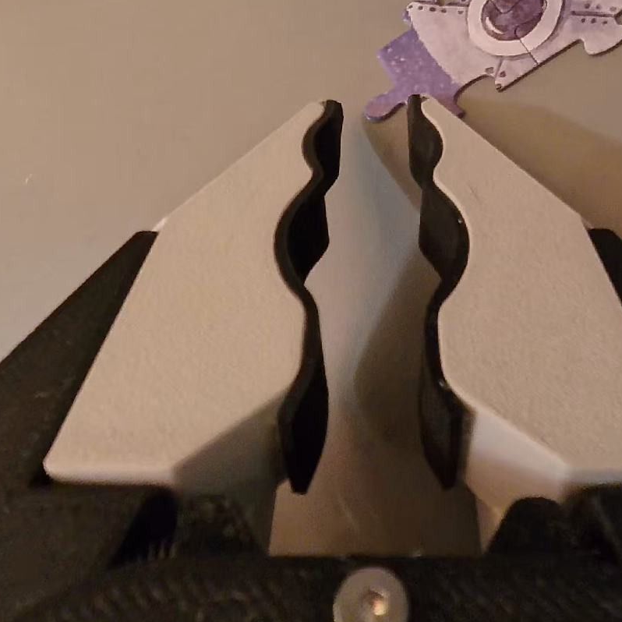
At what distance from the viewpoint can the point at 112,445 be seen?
74 mm

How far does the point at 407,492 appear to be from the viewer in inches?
5.78

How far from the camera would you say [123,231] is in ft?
0.589

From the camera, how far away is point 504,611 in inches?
2.16

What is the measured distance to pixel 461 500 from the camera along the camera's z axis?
0.142m

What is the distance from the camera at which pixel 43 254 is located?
191mm

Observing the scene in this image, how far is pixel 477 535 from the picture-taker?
0.141m

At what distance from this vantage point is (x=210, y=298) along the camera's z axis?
0.088m

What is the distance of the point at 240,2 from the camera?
0.551ft
